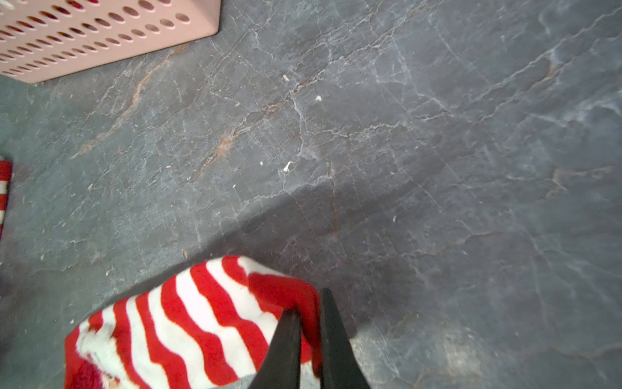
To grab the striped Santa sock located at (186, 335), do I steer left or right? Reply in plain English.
Relative to the gripper, the striped Santa sock located at (186, 335) is on the left.
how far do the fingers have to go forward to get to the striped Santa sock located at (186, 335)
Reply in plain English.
The approach depth from the fingertips to the striped Santa sock located at (186, 335) is about 2.8 cm.
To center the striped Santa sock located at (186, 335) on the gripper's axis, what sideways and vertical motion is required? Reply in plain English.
The in-plane displacement from the gripper axis to the striped Santa sock located at (186, 335) amounts to 8.3 cm left and 6.3 cm down.
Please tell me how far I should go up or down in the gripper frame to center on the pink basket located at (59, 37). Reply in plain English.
The gripper-frame vertical offset from the gripper line to the pink basket located at (59, 37) comes out to 11.2 cm up.
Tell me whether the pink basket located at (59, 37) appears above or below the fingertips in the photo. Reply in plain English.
In the photo, the pink basket located at (59, 37) is above the fingertips.
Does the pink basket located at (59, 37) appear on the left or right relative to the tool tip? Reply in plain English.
From the hand's current position, the pink basket located at (59, 37) is to the left.
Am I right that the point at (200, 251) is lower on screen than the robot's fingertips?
No.
